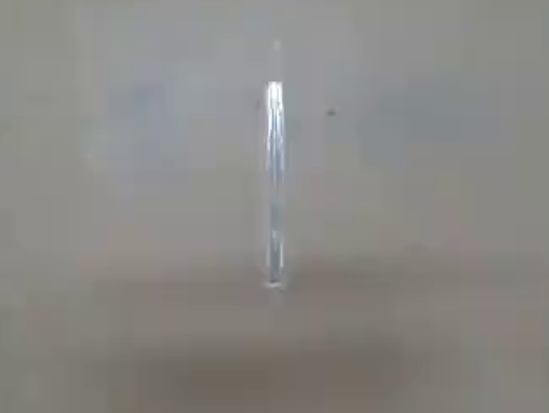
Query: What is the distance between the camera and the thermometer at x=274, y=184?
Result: roughly 0.567 m
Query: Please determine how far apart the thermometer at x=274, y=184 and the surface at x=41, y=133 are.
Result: roughly 0.203 m
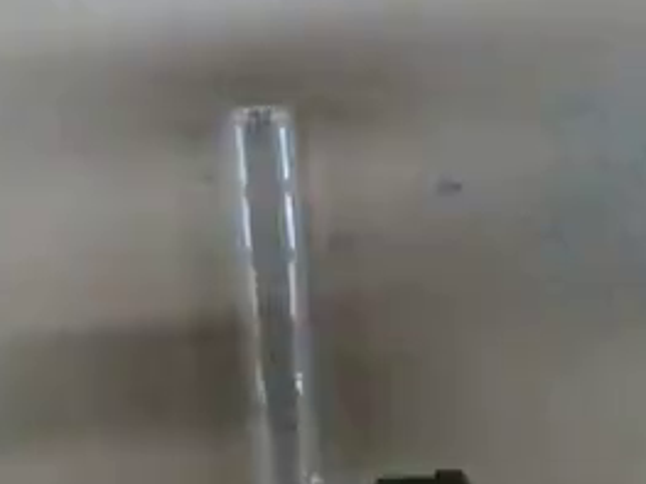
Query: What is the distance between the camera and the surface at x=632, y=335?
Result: roughly 0.266 m
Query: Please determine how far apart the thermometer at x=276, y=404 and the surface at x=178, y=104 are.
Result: roughly 0.086 m
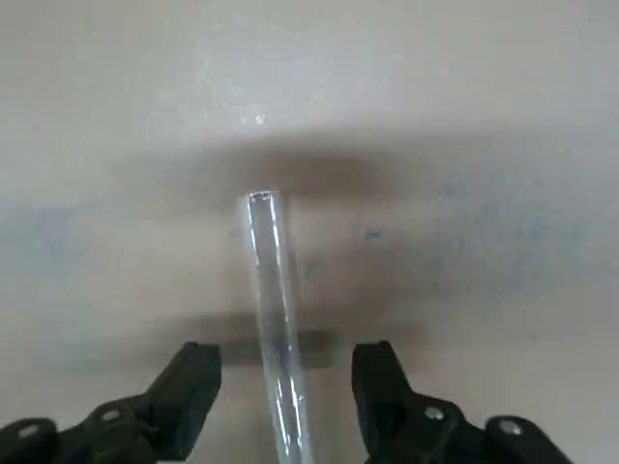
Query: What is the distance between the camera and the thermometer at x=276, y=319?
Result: roughly 0.178 m
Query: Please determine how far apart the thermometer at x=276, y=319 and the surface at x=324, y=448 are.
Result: roughly 0.077 m
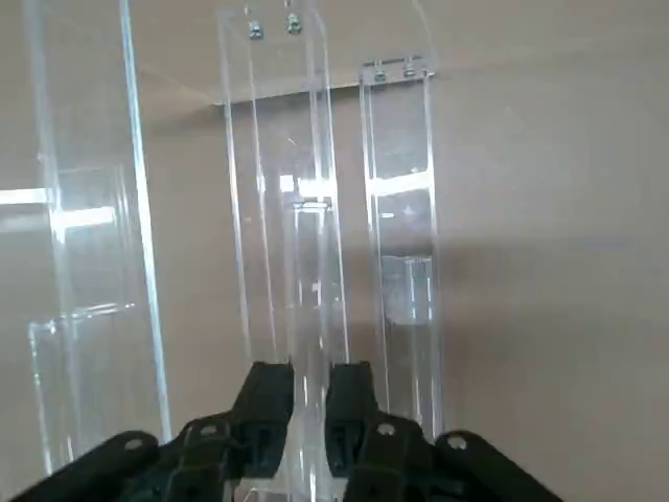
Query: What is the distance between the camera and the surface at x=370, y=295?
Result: roughly 0.294 m
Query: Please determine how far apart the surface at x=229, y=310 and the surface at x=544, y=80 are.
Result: roughly 0.275 m
